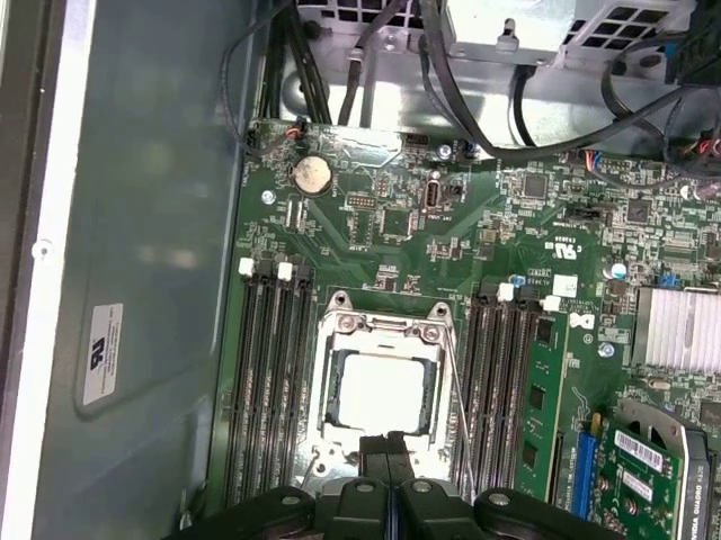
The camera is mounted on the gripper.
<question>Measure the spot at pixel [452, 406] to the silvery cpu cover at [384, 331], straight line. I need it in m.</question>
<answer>0.056 m</answer>
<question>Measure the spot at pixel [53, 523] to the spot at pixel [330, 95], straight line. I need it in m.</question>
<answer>0.237 m</answer>
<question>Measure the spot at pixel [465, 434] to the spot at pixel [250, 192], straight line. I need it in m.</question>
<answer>0.178 m</answer>
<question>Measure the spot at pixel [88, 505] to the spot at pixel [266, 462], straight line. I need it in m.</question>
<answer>0.115 m</answer>
